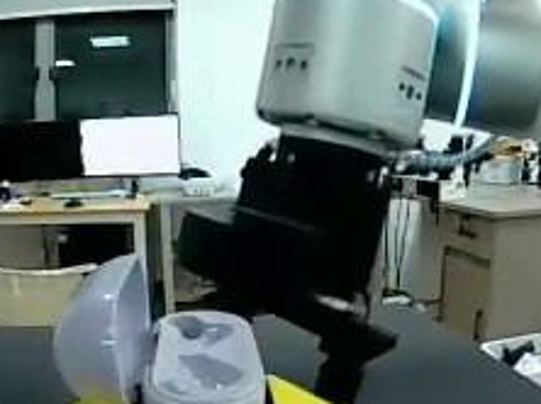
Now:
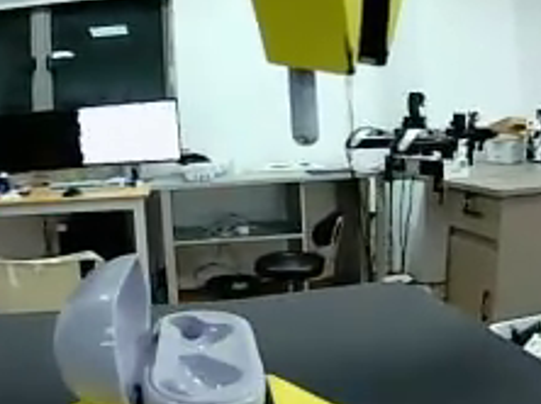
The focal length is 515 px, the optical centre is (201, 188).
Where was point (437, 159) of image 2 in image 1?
[434, 179]
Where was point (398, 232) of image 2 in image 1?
[394, 251]
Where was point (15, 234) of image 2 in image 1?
[16, 243]
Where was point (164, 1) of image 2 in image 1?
[168, 15]
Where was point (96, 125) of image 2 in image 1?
[98, 137]
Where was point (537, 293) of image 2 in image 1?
[529, 312]
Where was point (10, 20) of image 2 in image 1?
[15, 29]
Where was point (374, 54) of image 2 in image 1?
moved
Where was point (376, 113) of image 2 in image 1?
hidden
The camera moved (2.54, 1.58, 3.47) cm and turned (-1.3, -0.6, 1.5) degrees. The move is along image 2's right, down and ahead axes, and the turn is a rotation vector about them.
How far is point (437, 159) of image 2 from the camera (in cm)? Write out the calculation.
Same point in image 1: (434, 179)
Lens distortion: too large to triangulate
Depth by eye ≈ 195.8 cm
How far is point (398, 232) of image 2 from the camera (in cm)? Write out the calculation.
Same point in image 1: (394, 251)
Lens distortion: too large to triangulate
Depth by eye ≈ 253.3 cm
